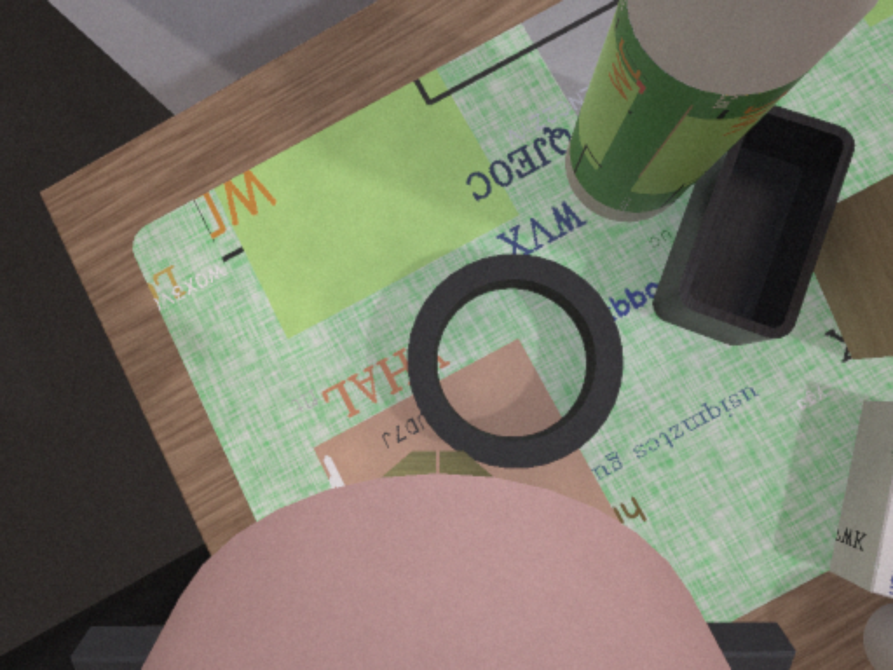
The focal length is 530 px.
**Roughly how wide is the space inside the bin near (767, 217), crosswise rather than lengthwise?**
4.2cm.

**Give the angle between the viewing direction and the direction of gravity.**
7°.

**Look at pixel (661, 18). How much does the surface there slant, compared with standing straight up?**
0°.

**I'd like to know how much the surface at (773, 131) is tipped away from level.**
90°.

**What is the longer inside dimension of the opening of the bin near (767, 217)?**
9.3cm.

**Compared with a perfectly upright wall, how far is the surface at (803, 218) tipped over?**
0°.

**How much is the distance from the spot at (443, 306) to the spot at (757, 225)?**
16.4cm.

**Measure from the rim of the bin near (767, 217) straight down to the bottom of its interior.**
3.1cm.

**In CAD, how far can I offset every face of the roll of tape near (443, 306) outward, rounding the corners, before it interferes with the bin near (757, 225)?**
2.7cm.

